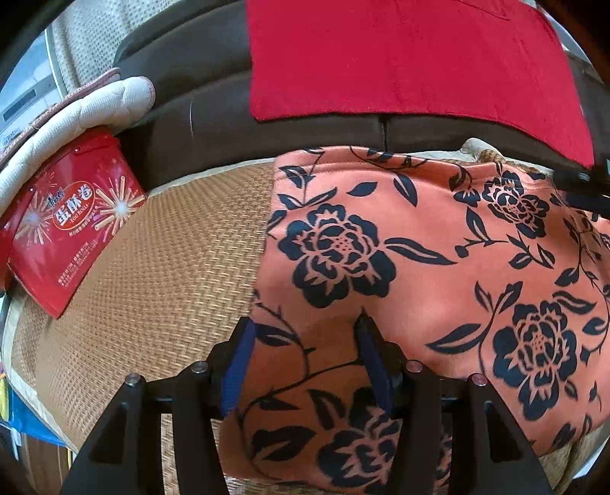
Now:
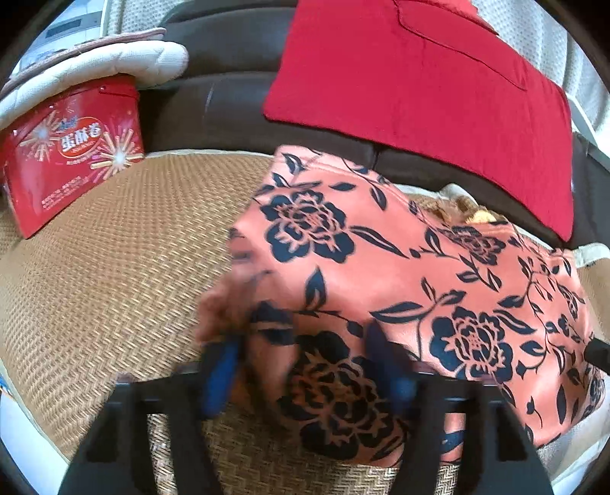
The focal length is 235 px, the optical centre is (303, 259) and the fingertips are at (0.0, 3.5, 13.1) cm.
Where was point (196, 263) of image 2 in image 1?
[231, 319]
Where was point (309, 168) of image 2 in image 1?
[317, 174]
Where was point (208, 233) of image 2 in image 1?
[234, 279]
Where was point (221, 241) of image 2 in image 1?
[250, 284]
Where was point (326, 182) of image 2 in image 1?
[342, 188]
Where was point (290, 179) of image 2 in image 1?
[301, 196]
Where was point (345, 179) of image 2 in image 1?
[363, 178]
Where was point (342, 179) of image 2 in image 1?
[358, 179]
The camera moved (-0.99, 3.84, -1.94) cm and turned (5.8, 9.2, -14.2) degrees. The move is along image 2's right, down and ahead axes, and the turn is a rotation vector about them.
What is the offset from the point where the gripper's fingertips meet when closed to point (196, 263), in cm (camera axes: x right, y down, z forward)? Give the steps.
In image 1: (231, 319)
Lens distortion: small
Corrected for the turn = (231, 319) rotated by (-5.8, -9.2, 14.2) degrees = (167, 323)
Shift in y = 323 - 263 = 60 px
Pixels from centre = 323 - 259 = 64 px
Depth = (focal length * move down - pixels from centre * move ahead) / shift = (235 * 3.84 - 64 * (-1.94)) / 60 = (902.4 - (-124.16)) / 60 = 1026.56 / 60 = 17.1 cm
Right of the camera: about -8.4 cm
Down from the camera: about 0.3 cm
From the fingertips = (right, down, depth) - fingertips = (-8.4, 0.3, 17.1) - (0.0, 3.5, 13.1) = (-8.4, -3.2, 4.0) cm
Would the fingertips close on that exact spot? no
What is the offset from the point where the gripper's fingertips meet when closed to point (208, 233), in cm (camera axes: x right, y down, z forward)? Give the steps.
In image 1: (234, 279)
Lens distortion: small
Corrected for the turn = (234, 279) rotated by (-5.8, -9.2, 14.2) degrees = (184, 281)
Shift in y = 281 - 233 = 48 px
Pixels from centre = 281 - 259 = 22 px
Depth = (focal length * move down - pixels from centre * move ahead) / shift = (235 * 3.84 - 22 * (-1.94)) / 48 = (902.4 - (-42.68)) / 48 = 945.08 / 48 = 19.7 cm
Right of the camera: about -8.5 cm
Down from the camera: about -2.3 cm
From the fingertips = (right, down, depth) - fingertips = (-8.5, -2.3, 19.7) - (0.0, 3.5, 13.1) = (-8.5, -5.8, 6.6) cm
Would the fingertips close on that exact spot? no
